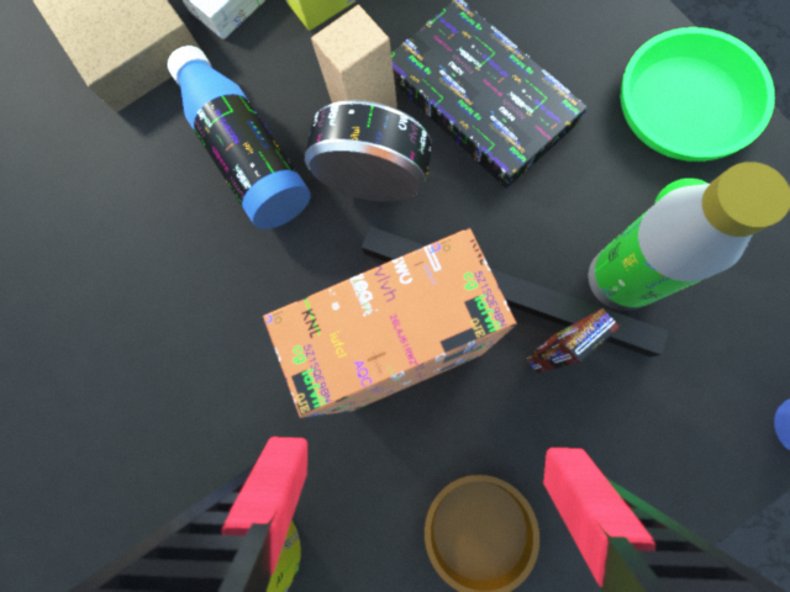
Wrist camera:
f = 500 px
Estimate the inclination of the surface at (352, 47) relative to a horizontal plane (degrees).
0°.
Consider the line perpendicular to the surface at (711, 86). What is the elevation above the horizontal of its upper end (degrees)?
90°.
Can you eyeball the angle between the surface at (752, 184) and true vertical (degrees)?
90°.
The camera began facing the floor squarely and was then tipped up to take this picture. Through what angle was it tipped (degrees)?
13°.
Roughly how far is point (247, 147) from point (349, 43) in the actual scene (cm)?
10 cm.
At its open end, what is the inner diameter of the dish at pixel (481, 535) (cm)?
6 cm.
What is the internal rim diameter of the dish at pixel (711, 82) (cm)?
10 cm.
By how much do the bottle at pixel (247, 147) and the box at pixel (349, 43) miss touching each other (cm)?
6 cm.
